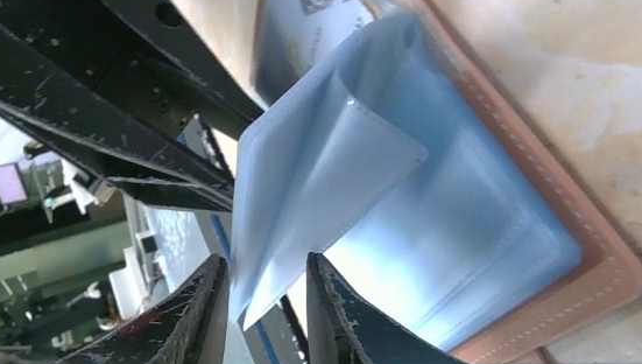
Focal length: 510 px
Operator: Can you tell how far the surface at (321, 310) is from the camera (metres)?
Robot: 0.117 m
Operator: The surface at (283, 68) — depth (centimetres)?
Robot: 19.1 cm
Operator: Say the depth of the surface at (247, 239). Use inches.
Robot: 5.5 in
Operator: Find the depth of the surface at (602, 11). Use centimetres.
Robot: 9.4 cm
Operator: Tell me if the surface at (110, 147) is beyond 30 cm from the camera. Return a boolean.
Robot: false
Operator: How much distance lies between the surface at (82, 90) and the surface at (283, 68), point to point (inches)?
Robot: 2.8 in
